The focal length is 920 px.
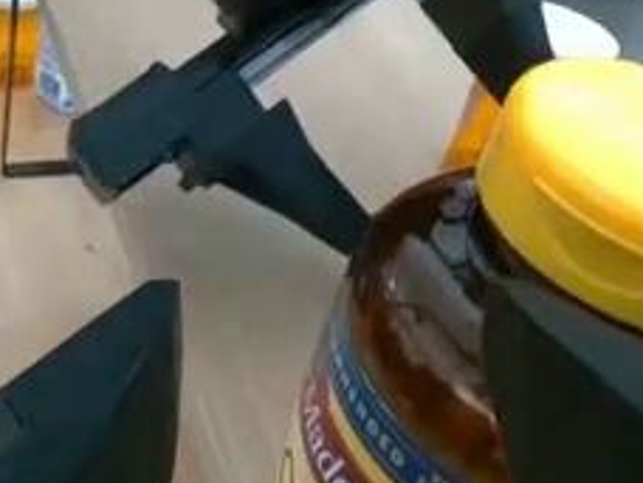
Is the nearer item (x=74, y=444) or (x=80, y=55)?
(x=74, y=444)

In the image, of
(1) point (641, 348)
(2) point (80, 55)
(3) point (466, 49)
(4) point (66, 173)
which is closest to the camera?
(1) point (641, 348)

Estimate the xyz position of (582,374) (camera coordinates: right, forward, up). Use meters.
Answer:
(0.023, 0.084, -0.011)

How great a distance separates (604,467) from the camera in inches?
3.22

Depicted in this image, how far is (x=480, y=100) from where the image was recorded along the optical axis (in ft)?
1.125

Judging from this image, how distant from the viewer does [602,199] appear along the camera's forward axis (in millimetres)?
120

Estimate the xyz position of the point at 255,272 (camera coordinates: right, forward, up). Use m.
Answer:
(-0.031, 0.415, -0.013)

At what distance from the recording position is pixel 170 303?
3.89 inches

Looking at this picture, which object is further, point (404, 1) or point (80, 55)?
point (404, 1)

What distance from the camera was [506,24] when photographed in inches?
10.88

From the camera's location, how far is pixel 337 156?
0.346 meters

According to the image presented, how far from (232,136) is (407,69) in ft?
0.619

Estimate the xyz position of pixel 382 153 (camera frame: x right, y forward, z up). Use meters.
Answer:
(0.022, 0.353, 0.034)

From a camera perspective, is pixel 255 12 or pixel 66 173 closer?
pixel 255 12

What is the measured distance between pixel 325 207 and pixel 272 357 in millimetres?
169

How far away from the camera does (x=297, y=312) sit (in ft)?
1.356

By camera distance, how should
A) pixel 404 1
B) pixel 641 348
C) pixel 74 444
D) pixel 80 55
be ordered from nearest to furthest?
1. pixel 74 444
2. pixel 641 348
3. pixel 80 55
4. pixel 404 1

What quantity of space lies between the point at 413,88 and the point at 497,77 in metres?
0.105

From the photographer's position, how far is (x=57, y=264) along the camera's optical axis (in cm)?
46.7

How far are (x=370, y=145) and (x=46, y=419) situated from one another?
294 mm

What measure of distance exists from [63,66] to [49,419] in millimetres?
307

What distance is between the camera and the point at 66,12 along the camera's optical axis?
37.6 cm
